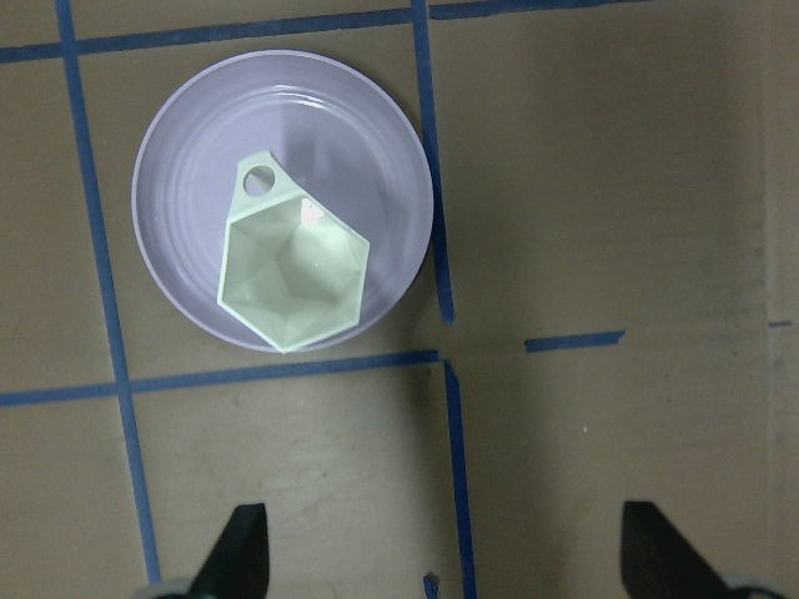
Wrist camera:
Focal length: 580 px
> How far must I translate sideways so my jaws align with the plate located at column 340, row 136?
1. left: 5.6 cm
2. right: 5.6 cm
1.
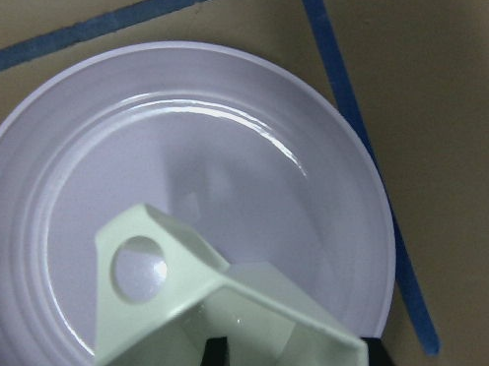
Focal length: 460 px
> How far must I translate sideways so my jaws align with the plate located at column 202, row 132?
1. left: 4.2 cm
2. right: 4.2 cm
1.
